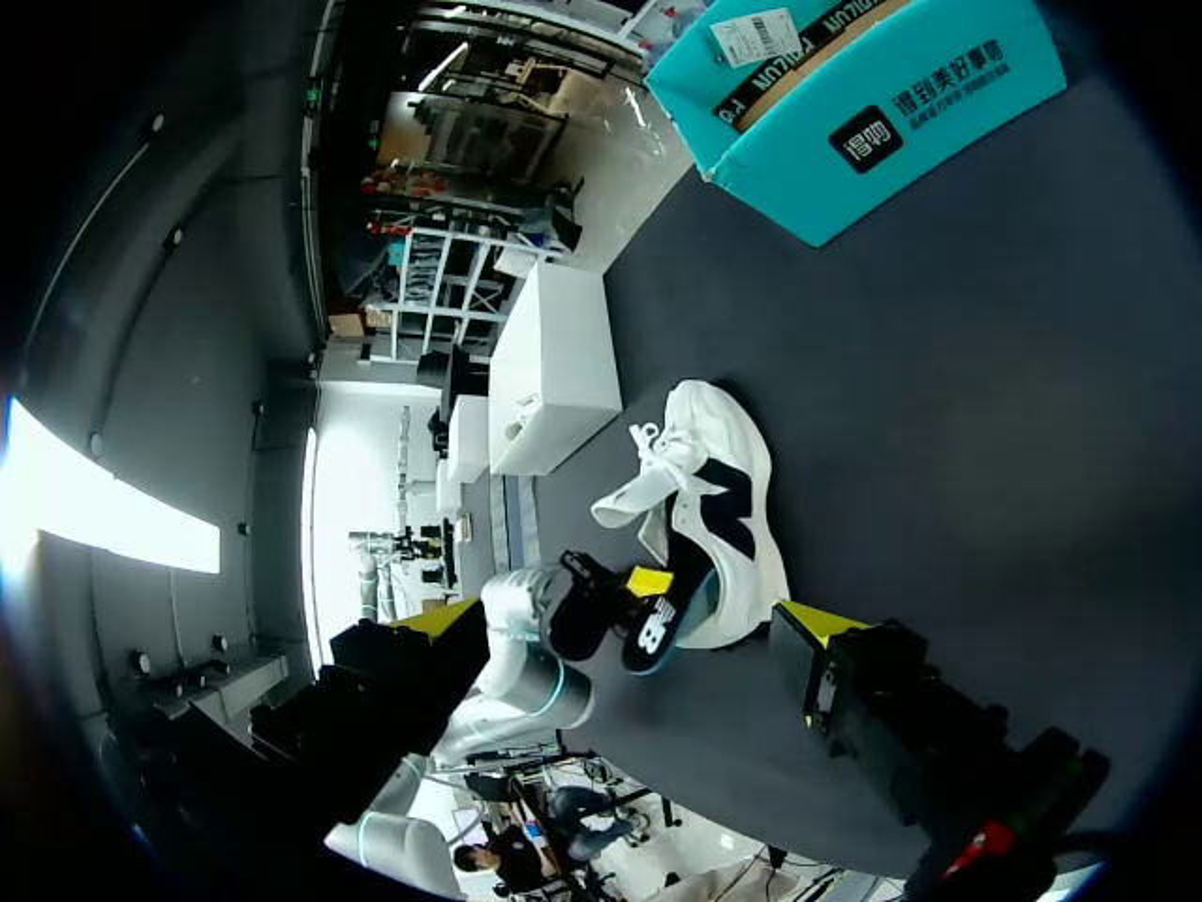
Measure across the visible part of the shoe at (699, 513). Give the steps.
True size ≈ 16.5 cm
Endpoints: (605, 526), (765, 505)
Size in pixels = √((765 - 605)² + (526 - 505)²) = 161 px
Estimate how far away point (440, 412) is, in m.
4.151
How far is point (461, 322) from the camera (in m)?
4.246
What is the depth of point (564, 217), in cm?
301.5
